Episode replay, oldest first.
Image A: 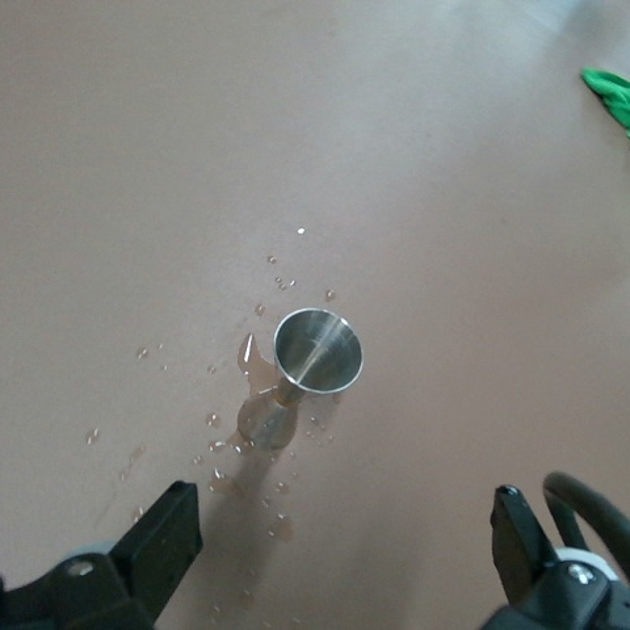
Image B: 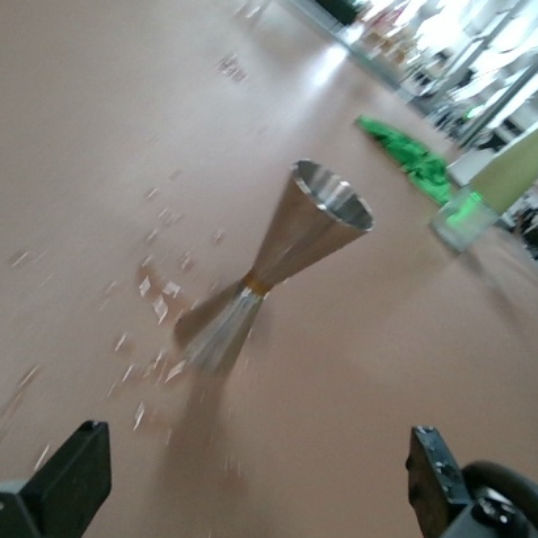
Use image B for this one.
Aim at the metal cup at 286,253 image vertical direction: up
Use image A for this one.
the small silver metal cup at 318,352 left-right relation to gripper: left
